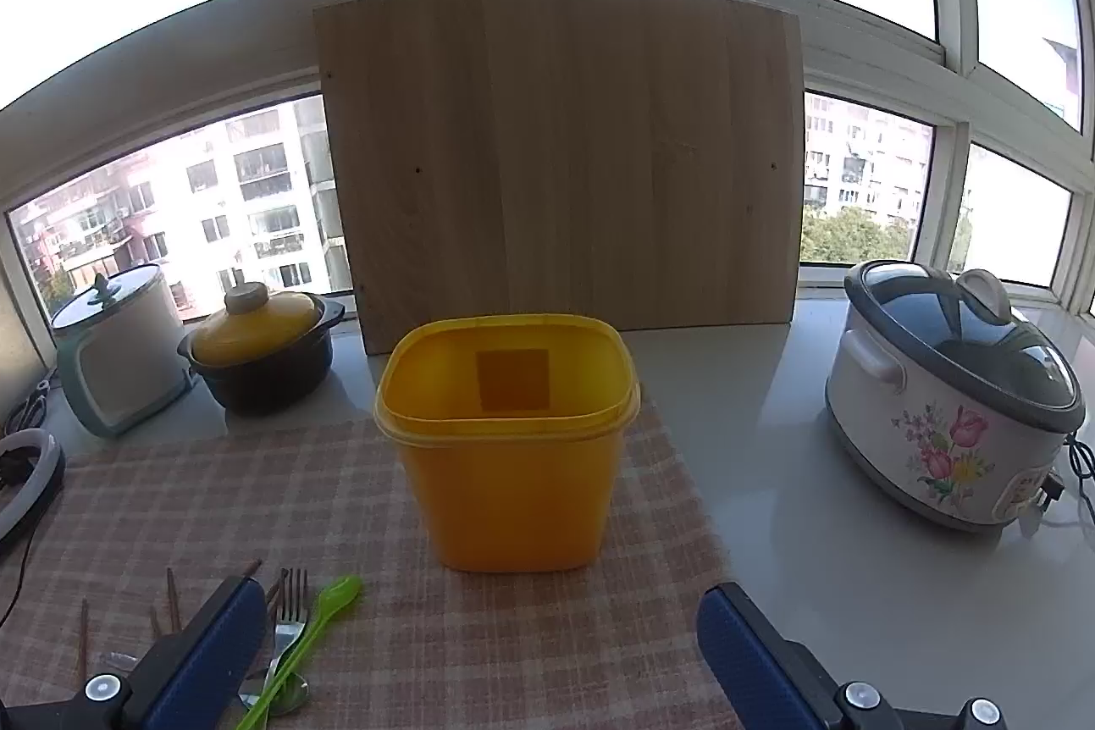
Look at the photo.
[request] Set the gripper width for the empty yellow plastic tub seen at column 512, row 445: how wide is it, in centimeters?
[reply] Somewhere near 11.7 cm.
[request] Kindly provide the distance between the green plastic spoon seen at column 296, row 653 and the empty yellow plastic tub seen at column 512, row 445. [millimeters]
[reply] Somewhere around 199 mm.
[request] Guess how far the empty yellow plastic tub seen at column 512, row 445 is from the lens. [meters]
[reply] Approximately 0.260 m.
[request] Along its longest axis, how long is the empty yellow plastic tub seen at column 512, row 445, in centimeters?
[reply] It's 17.1 cm long.
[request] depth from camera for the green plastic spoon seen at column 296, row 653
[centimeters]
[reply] Somewhere near 30.4 cm.
